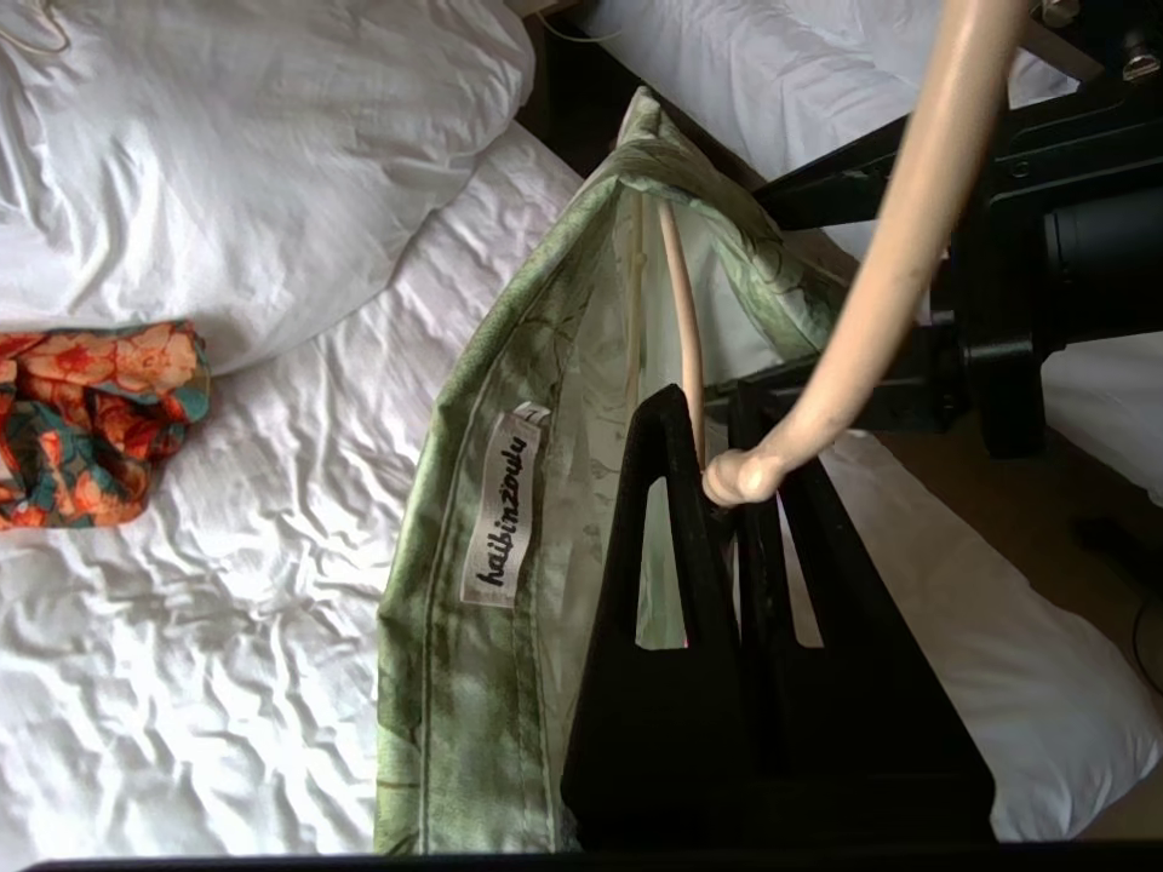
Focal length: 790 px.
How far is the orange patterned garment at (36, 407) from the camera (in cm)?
90.7
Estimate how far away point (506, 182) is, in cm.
120.3
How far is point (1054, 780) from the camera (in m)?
0.773
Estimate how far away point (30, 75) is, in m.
0.822
